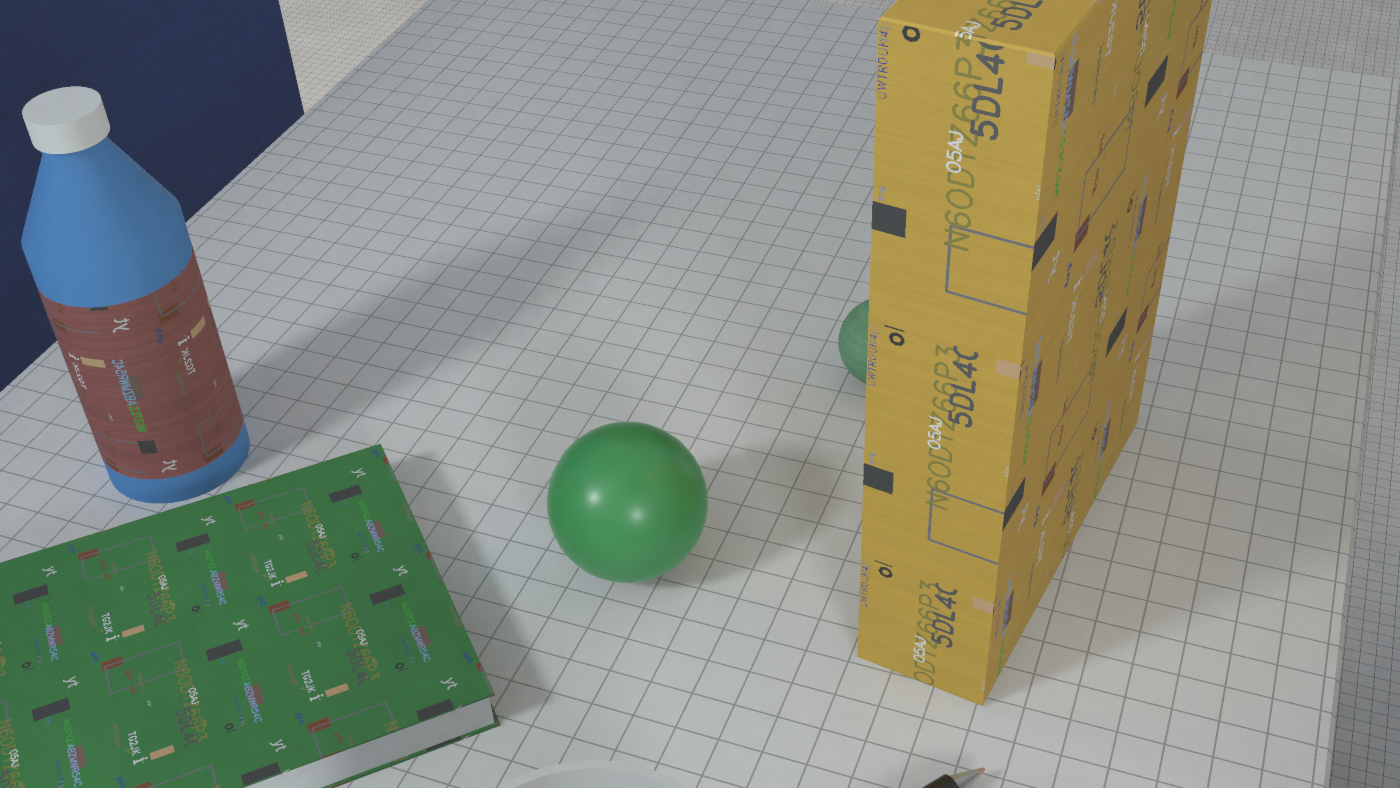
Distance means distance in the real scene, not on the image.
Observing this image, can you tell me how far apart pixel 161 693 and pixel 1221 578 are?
16.79 inches

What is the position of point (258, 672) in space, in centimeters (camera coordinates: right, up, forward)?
(-17.1, -10.8, 62.0)

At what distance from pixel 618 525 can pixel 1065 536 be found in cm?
18.6

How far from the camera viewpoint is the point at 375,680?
61.4 centimetres

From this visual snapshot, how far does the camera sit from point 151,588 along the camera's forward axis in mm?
657

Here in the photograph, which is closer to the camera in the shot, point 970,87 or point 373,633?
point 970,87

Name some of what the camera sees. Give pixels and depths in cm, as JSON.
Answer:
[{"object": "bottle", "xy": [128, 308], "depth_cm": 65.7}]

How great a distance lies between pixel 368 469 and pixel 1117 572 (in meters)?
0.325

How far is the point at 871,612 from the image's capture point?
61.7 centimetres

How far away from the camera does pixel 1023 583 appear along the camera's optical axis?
61.5 cm

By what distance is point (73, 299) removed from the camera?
65.1cm

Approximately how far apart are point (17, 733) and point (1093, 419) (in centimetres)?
43.2

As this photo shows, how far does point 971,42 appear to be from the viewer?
448mm

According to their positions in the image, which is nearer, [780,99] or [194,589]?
[194,589]

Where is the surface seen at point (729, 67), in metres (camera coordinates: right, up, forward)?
(0.019, 0.206, 1.012)

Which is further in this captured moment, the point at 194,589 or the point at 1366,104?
the point at 1366,104

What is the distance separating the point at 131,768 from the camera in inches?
23.12

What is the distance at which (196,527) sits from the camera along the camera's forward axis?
0.683 meters
